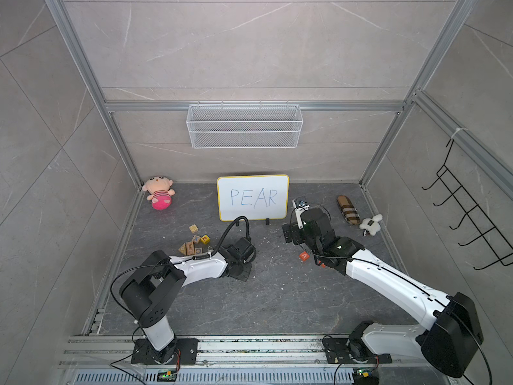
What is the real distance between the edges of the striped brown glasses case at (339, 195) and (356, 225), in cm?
16.7
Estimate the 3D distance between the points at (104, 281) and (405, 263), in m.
1.256
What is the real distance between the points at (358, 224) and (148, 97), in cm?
102.7
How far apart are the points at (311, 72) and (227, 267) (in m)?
0.738
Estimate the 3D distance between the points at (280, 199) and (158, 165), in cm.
63.1
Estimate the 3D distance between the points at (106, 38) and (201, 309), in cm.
96.3
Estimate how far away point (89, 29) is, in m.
0.753
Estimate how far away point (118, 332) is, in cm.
79.1
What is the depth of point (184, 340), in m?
0.771
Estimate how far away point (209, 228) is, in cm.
105.7
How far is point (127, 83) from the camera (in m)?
0.878
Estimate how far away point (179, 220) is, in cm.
109.0
